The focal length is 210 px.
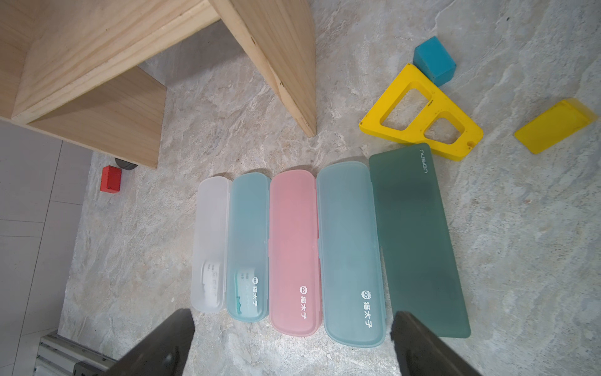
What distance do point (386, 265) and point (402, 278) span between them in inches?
0.76

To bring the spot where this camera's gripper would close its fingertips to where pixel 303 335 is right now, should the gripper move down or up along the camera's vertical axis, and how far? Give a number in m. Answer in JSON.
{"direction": "down", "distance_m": 0.122}

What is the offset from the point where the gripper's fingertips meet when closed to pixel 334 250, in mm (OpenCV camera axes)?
(57, 16, 192)

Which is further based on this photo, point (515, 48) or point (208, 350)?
point (208, 350)

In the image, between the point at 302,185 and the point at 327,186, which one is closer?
the point at 327,186

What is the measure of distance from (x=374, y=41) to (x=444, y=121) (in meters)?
0.156

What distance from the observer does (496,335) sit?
217 millimetres

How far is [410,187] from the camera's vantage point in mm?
252

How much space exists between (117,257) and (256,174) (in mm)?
425

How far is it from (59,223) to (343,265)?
84.3cm

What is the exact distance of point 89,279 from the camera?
541 millimetres

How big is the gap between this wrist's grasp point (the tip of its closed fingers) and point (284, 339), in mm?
257

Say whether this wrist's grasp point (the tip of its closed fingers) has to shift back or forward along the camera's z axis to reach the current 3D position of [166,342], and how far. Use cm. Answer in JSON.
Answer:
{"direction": "back", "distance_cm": 2.2}

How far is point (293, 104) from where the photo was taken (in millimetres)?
262

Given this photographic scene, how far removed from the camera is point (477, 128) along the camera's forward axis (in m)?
0.240

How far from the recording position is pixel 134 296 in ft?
1.502

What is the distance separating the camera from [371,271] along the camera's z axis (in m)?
0.258

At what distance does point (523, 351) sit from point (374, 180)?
0.211 metres

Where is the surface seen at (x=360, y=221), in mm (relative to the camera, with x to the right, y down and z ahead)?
(88, 29, 272)

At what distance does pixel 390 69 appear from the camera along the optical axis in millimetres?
304

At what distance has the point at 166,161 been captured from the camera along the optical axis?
0.485 meters

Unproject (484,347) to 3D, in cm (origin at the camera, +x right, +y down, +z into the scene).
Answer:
(20.1, 14.5, 21.9)

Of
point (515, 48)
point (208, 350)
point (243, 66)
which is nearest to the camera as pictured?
point (515, 48)

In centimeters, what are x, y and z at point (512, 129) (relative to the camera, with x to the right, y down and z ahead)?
(24.9, -7.2, 23.8)

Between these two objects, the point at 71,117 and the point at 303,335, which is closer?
the point at 303,335

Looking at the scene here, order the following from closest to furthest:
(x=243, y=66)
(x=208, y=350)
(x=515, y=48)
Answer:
(x=515, y=48) < (x=208, y=350) < (x=243, y=66)

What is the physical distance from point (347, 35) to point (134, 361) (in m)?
0.425
